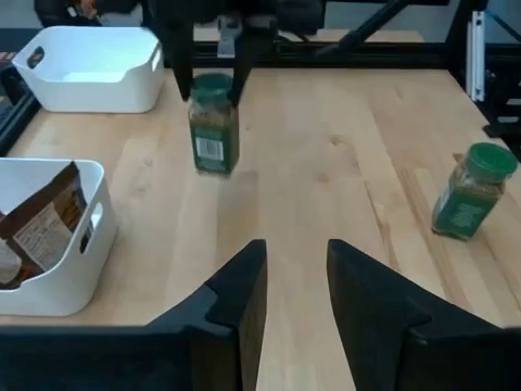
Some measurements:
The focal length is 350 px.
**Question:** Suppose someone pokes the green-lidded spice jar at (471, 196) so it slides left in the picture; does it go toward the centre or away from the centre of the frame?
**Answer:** toward the centre

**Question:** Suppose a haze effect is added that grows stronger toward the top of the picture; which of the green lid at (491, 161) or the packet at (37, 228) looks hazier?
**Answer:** the green lid

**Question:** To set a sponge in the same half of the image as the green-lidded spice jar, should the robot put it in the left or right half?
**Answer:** right

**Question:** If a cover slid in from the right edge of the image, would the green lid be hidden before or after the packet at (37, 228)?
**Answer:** before

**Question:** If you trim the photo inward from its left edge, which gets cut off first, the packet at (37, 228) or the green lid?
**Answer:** the packet

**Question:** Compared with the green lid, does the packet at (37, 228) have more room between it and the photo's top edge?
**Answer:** yes

